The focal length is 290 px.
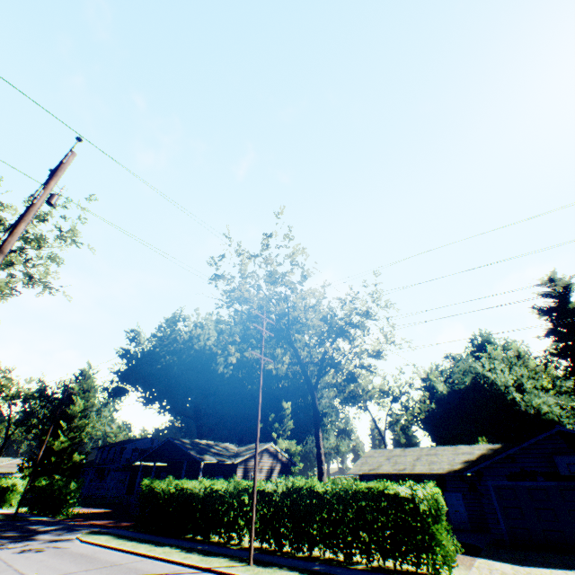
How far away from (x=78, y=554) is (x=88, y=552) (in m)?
0.48

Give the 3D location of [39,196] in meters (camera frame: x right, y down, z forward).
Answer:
(-6.29, -2.31, 7.28)

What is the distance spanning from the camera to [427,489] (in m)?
11.8

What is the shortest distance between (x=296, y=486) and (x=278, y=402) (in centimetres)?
4324

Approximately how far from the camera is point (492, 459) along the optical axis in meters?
17.8

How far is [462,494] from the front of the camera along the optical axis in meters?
21.9

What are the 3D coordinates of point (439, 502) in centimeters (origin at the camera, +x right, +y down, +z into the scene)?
(660, 933, 1247)

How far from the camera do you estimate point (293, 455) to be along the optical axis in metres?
50.9

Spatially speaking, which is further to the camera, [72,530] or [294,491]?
[72,530]

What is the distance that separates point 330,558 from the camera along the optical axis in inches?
527

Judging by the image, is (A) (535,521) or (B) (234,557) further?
(A) (535,521)

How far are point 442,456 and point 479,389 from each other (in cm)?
2720

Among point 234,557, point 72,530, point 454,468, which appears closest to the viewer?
point 234,557

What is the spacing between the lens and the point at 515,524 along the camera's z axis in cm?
1641

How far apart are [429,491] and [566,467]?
10.8m

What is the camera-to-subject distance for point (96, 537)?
55.7 ft

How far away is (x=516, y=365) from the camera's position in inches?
2095

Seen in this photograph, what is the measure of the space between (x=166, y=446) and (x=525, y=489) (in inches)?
1230

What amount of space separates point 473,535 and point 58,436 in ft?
167

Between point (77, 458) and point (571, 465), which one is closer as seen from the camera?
point (571, 465)

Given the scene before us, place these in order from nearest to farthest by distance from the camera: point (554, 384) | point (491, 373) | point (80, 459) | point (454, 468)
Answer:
point (454, 468) < point (80, 459) < point (491, 373) < point (554, 384)

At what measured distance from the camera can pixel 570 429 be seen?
53.8 ft

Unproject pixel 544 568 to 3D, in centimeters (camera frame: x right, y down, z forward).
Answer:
(1084, 1183, 1211)
